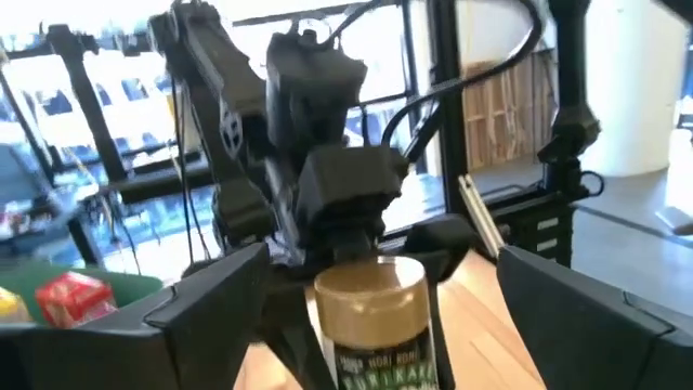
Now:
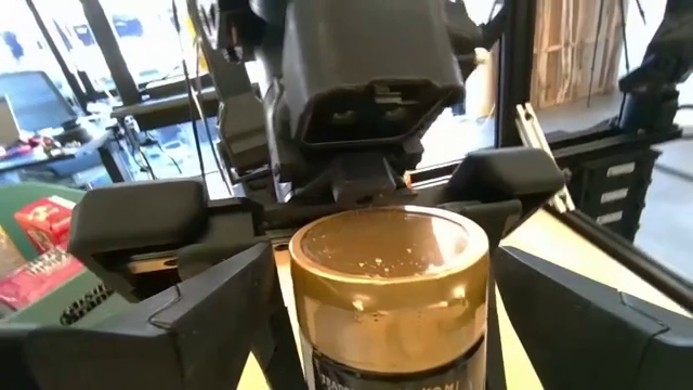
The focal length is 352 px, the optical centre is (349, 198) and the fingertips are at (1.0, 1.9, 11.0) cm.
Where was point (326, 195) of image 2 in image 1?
[326, 256]
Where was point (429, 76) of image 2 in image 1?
[382, 189]
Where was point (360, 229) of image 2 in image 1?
[352, 271]
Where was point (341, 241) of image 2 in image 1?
[343, 278]
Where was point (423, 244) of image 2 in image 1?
[389, 276]
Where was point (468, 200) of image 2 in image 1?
[416, 252]
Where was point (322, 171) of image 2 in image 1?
[326, 242]
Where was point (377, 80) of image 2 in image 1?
[358, 195]
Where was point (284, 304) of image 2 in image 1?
[311, 325]
